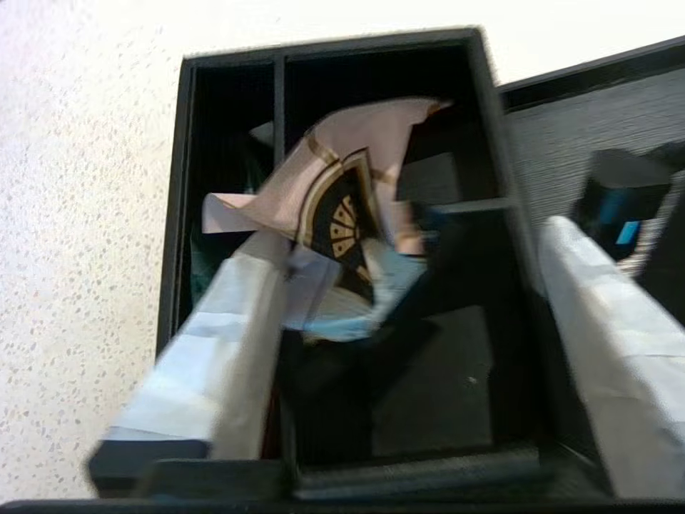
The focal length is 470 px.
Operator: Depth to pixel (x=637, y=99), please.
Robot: 0.22m.
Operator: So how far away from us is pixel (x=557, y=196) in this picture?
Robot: Pixel (x=557, y=196) sits about 0.22m away.
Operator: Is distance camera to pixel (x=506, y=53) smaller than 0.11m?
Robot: no
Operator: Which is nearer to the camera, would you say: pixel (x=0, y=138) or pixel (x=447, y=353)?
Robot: The nearer one is pixel (x=447, y=353).
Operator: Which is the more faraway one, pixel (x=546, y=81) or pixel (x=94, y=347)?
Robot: Pixel (x=94, y=347) is further away.
